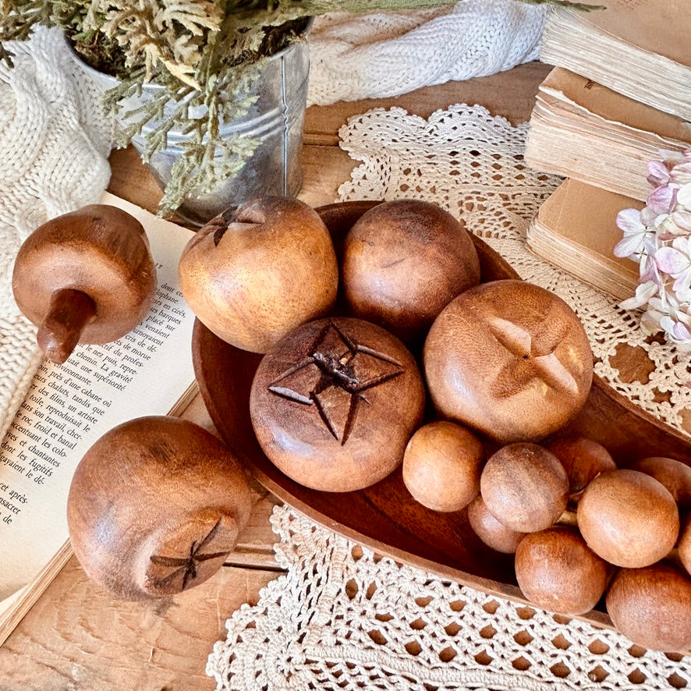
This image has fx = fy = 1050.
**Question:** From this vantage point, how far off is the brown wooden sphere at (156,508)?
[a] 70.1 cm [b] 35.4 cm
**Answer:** b

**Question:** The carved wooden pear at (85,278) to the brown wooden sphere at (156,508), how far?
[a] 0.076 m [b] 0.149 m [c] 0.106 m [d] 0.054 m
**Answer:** c

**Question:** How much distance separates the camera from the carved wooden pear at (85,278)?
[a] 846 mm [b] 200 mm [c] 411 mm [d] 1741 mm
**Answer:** c

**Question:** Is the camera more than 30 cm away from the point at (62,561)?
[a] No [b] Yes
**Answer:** b

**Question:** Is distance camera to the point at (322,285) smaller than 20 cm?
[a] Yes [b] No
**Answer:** b

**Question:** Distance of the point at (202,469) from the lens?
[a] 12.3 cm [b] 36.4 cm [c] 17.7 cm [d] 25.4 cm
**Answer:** b

